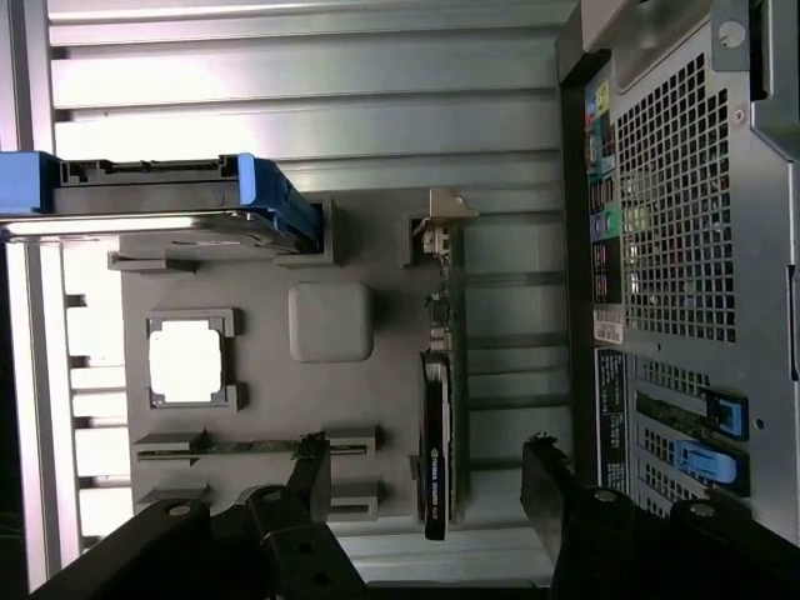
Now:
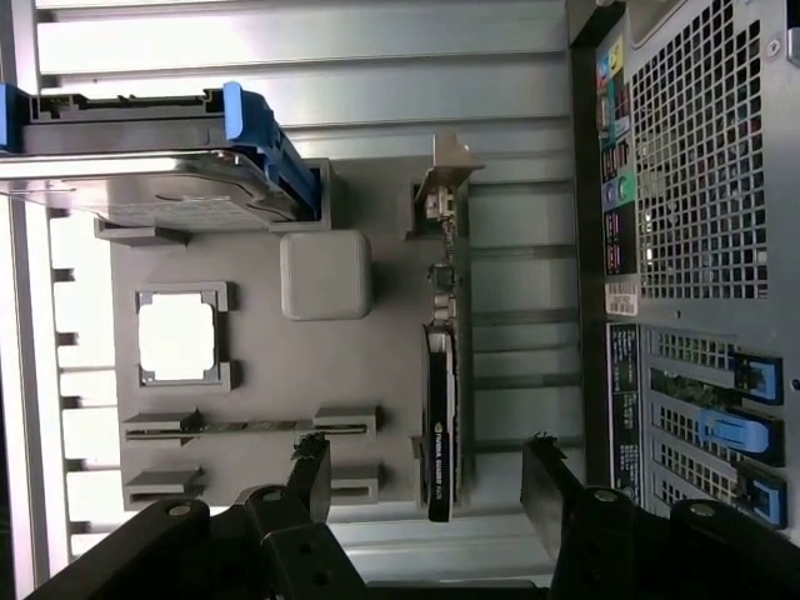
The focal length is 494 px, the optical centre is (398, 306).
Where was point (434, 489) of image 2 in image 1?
[430, 509]
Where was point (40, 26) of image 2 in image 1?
[54, 63]
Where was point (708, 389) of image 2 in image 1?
[687, 414]
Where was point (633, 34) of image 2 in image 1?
[618, 80]
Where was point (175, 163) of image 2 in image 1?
[192, 221]
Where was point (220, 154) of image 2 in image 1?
[234, 213]
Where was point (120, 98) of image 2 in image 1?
[142, 162]
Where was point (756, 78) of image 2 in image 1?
[724, 141]
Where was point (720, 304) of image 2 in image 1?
[695, 342]
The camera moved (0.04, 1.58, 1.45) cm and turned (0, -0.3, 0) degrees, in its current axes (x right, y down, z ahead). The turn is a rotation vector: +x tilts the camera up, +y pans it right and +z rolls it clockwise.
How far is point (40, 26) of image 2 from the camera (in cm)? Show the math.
Match in image 1: (54, 63)
Lens distortion: small
Corrected for the turn = (54, 63) rotated by (0, 0.3, 0) degrees = (58, 64)
Shift in y = 64 − 26 = 38 px
Pixels from centre = 64 − 306 = -242 px
Depth = (focal length × move down − pixels from centre × move ahead) / shift = (494 × 1.58 − (-242) × 1.45) / 38 = (780.52 − (-350.9)) / 38 = 1131.42 / 38 = 29.8 cm
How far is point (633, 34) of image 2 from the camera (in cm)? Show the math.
Match in image 1: (618, 80)
Lens distortion: small
Corrected for the turn = (618, 80) rotated by (0, 0.3, 0) degrees = (621, 79)
Shift in y = 79 − 34 = 45 px
Pixels from centre = 79 − 306 = -227 px
Depth = (focal length × move down − pixels from centre × move ahead) / shift = (494 × 1.58 − (-227) × 1.45) / 45 = (780.52 − (-329.15)) / 45 = 1109.67 / 45 = 24.7 cm
